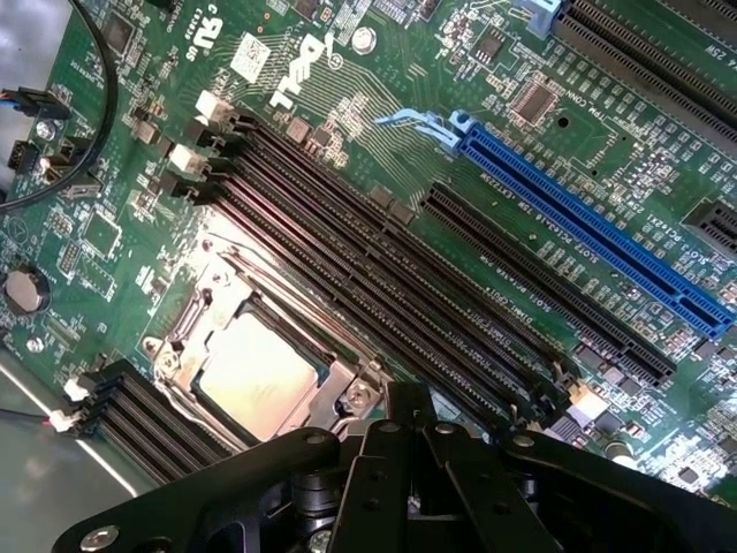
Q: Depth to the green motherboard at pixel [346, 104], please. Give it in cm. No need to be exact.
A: 15
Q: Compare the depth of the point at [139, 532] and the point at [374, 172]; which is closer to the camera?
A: point at [139, 532]
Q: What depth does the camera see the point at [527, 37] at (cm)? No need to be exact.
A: 13
